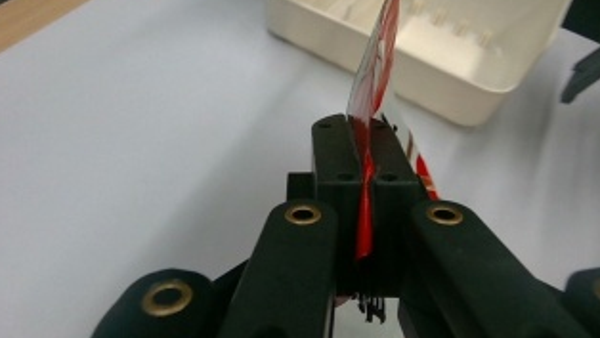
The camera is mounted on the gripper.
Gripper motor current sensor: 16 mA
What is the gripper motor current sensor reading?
The gripper motor current sensor reads 16 mA.
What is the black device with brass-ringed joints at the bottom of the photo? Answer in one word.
Gripper
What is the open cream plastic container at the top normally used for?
It is normally used for holding or sorting small items.
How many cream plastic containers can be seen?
Just one
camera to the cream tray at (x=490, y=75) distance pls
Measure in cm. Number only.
37.9
